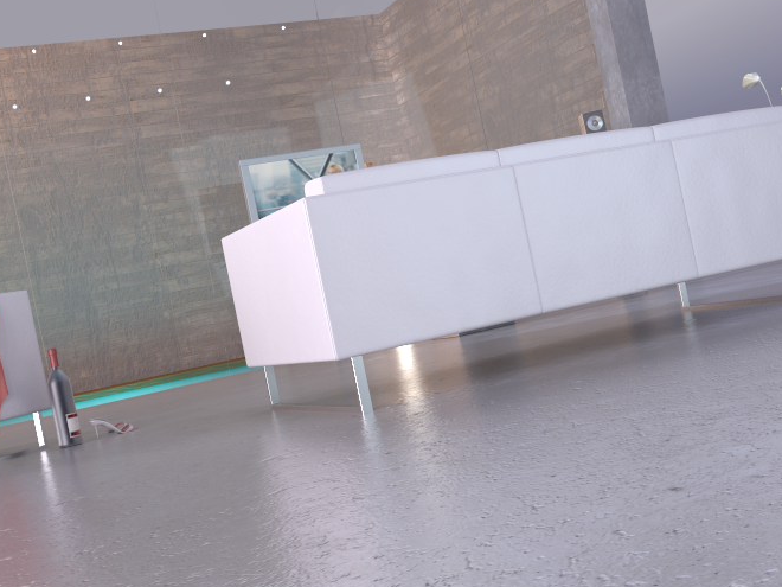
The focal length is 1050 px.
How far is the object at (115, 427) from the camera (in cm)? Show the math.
Opposite edges: (94, 427), (134, 427)
Real size ≈ 18.1 cm
Apparent size = 134 - 94 = 40 px
Distance from the camera = focal length × real size / apparent size = 1050 × 18.1 / 40 = 475.1 cm
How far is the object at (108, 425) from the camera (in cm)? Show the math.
Opposite edges: (90, 423), (131, 426)
Real size ≈ 19.2 cm
Apparent size = √((131 - 90)² + (426 - 423)²) = 41 px
Distance from the camera = focal length × real size / apparent size = 1050 × 19.2 / 41 = 491.7 cm
